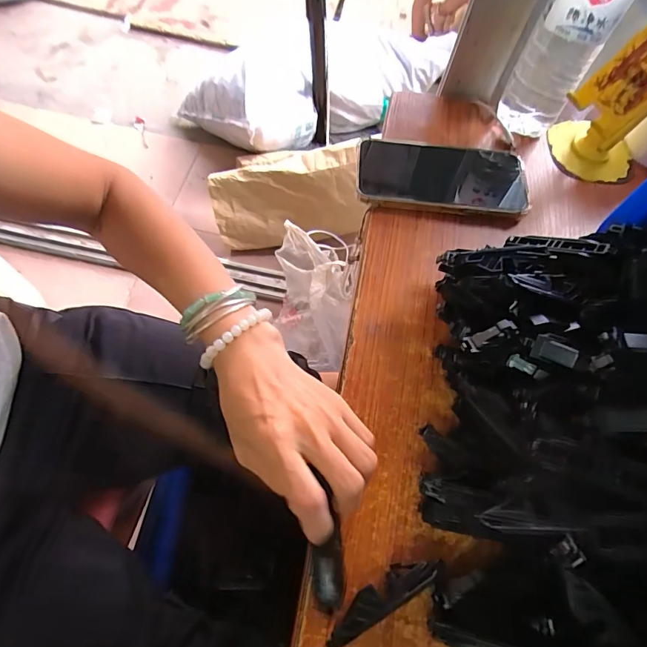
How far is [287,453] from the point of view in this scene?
0.23 meters

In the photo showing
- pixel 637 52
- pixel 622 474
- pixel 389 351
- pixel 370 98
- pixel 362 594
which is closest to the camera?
pixel 622 474

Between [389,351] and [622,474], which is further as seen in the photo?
[389,351]

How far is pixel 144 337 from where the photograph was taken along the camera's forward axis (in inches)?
17.65

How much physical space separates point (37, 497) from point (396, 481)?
0.31 metres

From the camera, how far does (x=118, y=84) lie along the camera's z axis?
132.2 cm

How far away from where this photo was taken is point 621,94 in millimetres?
378

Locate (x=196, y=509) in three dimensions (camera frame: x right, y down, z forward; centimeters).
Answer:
(-19.4, 28.3, 65.0)

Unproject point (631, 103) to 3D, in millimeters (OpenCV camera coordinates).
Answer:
(283, -203, 373)

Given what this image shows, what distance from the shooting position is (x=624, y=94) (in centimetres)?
37.6

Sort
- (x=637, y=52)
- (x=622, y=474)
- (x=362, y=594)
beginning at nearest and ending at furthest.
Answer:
1. (x=622, y=474)
2. (x=362, y=594)
3. (x=637, y=52)

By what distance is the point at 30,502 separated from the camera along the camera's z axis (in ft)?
1.19

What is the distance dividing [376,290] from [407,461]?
0.14m

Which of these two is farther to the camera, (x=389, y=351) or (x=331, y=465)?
(x=389, y=351)

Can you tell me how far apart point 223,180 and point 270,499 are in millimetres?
689

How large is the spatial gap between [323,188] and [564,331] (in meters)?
0.72

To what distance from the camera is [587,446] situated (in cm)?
24.3

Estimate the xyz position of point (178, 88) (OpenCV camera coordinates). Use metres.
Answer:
(-0.449, -0.732, 1.275)

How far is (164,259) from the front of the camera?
0.33 metres

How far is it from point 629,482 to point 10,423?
0.44 m

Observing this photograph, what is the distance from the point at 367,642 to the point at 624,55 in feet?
1.70

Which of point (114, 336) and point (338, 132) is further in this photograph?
point (338, 132)

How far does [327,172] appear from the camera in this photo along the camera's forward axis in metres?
0.89
